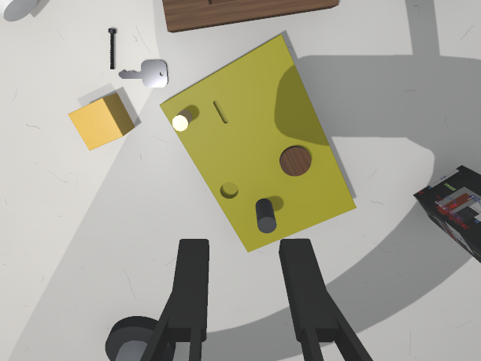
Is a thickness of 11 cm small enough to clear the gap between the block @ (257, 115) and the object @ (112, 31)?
no
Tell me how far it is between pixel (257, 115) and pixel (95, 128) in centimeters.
14
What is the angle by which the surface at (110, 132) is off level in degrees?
0
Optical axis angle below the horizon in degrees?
68
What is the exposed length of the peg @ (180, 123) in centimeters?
3
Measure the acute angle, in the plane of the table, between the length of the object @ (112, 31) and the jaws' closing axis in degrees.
82
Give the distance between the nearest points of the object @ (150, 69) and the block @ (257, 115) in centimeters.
1
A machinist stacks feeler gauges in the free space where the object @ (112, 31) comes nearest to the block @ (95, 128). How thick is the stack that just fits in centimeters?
2
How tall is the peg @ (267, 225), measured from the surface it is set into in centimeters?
4
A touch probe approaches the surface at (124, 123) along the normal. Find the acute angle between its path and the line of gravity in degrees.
90
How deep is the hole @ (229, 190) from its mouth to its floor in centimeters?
1
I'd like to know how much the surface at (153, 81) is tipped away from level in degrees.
0
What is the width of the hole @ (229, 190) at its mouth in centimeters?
2
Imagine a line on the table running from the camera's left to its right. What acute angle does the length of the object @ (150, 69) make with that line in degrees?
1
